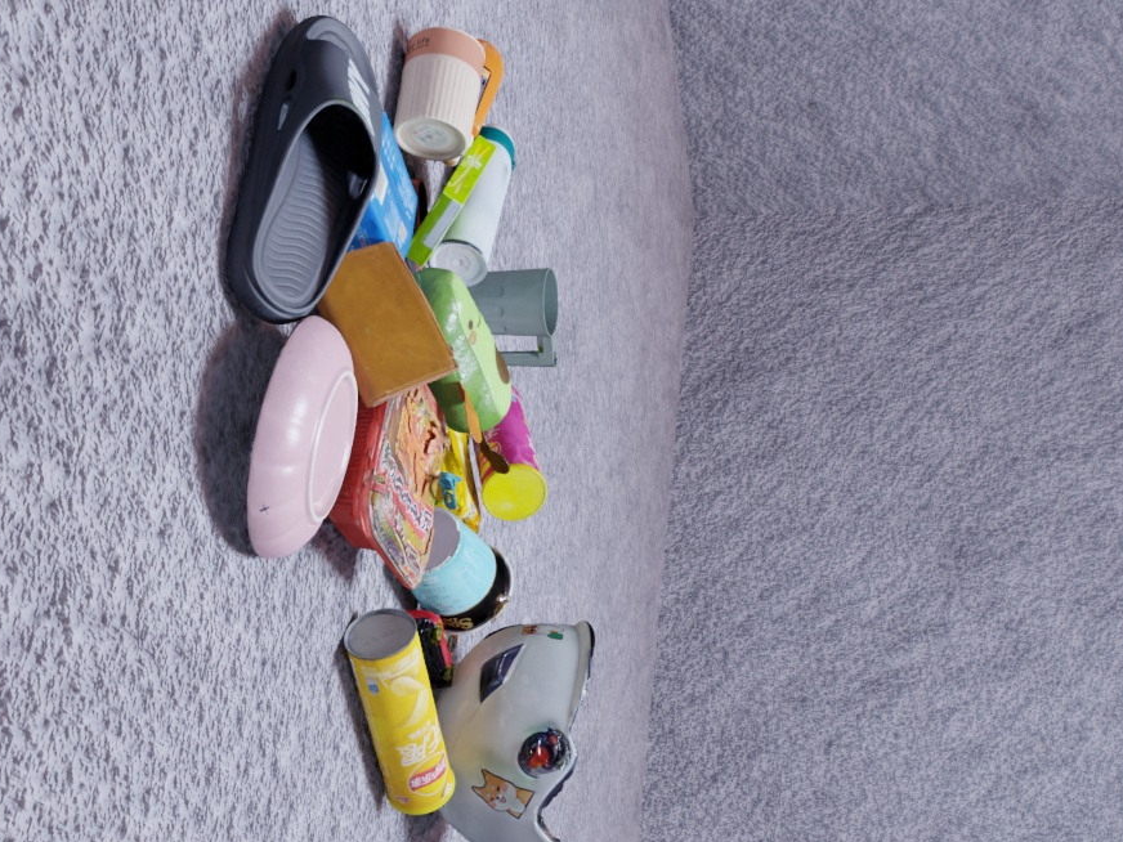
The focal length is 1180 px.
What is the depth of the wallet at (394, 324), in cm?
101.3
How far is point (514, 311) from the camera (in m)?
1.412
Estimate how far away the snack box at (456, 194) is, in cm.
121.6
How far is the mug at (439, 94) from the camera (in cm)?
121.7
